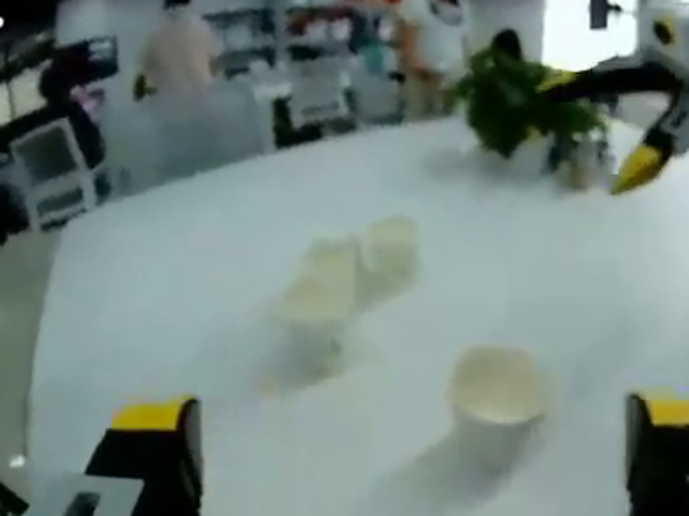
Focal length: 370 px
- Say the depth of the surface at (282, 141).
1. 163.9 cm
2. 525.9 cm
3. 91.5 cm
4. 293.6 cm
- 4.
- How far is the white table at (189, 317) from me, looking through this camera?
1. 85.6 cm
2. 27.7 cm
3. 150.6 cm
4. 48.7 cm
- 4.
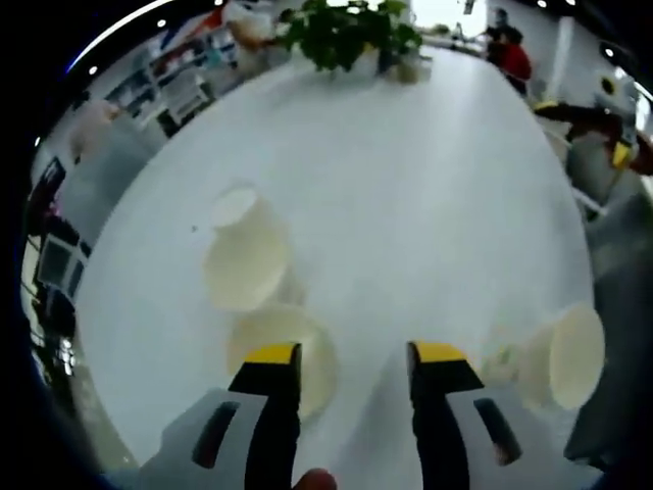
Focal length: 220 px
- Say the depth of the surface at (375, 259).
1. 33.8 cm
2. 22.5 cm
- 2.
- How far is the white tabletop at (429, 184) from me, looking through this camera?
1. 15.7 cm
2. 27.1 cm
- 2.
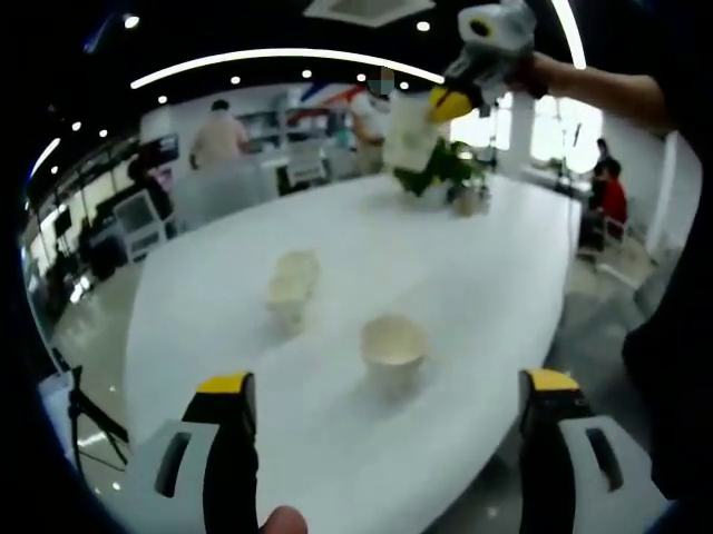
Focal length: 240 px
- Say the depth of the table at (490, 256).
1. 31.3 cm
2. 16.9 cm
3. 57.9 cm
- 3.
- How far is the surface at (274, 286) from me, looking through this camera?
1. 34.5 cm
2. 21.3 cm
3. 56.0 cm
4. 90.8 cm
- 1.
